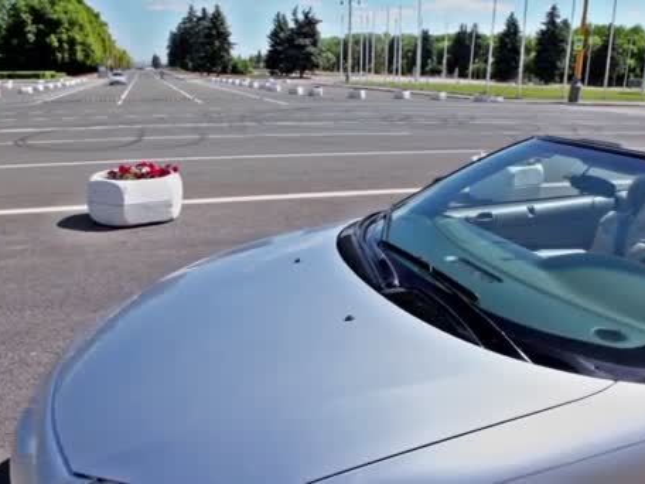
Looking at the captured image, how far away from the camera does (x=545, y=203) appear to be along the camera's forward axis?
304cm

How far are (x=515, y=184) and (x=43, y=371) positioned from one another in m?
2.83

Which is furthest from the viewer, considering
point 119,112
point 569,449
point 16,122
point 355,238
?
point 119,112

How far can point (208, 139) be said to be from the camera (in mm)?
13930

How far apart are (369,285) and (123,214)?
15.4 feet

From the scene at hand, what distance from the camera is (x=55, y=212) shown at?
270 inches

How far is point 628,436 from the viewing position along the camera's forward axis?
54.3 inches

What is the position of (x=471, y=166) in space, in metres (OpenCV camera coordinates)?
(0.80, -0.41, 3.08)

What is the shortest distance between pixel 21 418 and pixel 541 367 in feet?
5.32

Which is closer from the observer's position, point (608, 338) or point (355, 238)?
point (608, 338)

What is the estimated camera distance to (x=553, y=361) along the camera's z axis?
157 cm

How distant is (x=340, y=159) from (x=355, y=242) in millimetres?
8672

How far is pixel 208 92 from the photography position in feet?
128

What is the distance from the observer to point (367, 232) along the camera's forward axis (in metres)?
2.65

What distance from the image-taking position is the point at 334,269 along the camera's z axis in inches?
87.8

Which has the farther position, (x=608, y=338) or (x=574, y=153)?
(x=574, y=153)

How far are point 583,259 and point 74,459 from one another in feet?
5.78

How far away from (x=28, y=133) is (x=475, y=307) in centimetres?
1563

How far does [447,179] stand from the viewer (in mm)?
3053

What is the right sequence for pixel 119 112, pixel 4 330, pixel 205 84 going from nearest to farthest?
pixel 4 330, pixel 119 112, pixel 205 84

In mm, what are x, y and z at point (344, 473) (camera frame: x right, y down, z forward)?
(49, 509, 1263)

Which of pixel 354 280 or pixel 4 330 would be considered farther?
pixel 4 330

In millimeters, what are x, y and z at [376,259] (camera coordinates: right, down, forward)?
(218, 70, 2289)
